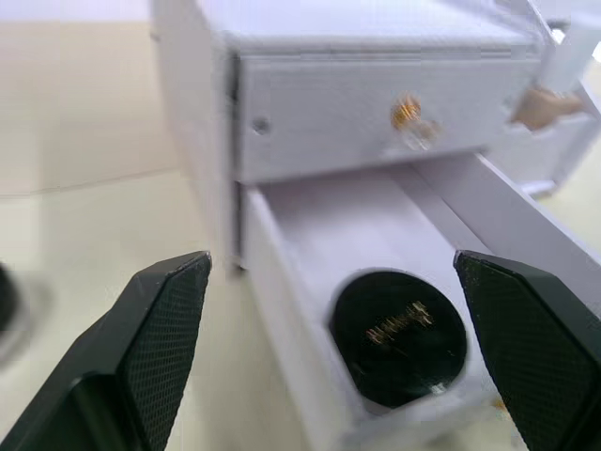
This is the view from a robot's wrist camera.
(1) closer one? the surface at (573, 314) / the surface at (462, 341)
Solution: The surface at (573, 314).
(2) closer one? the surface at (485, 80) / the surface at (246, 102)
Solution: The surface at (246, 102).
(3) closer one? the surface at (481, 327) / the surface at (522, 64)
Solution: The surface at (481, 327).
